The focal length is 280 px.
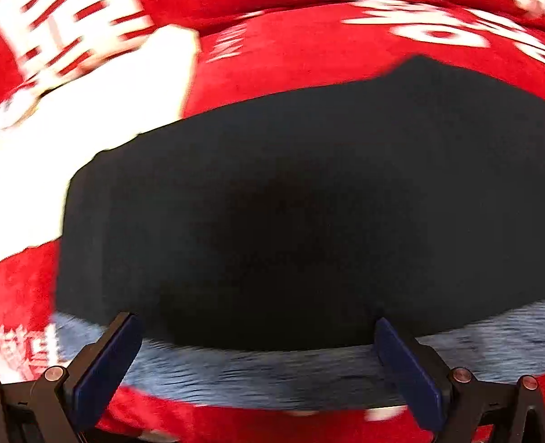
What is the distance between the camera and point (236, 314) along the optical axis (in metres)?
0.118

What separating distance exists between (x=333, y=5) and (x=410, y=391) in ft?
1.453

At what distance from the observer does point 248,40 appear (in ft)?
0.949

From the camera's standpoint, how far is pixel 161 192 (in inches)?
6.04

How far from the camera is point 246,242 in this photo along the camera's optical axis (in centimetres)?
13.1

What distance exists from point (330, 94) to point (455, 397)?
16.4cm

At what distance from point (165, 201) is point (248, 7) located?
1.215ft

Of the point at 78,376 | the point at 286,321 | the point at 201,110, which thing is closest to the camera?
the point at 78,376

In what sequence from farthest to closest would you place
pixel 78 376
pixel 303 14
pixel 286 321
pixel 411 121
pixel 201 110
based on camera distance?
pixel 303 14 > pixel 201 110 > pixel 411 121 > pixel 286 321 > pixel 78 376

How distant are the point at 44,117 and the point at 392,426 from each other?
581mm

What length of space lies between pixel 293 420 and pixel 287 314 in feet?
0.201

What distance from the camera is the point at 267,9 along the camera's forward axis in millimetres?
342

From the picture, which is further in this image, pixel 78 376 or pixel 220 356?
pixel 220 356

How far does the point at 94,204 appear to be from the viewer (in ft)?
0.550

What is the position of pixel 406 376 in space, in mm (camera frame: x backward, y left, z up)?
(-75, -46, -51)

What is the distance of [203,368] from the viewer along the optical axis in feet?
0.373

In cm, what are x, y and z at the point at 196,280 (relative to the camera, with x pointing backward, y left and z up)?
(-12.9, 3.7, -2.8)

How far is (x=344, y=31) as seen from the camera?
24.8cm

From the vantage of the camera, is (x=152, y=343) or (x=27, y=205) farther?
(x=27, y=205)

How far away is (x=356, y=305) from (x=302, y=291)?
24 millimetres

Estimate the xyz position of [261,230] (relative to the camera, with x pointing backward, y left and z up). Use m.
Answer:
(-0.132, 0.005, -0.004)

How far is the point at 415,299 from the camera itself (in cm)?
10.4

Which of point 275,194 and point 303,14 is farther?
point 303,14
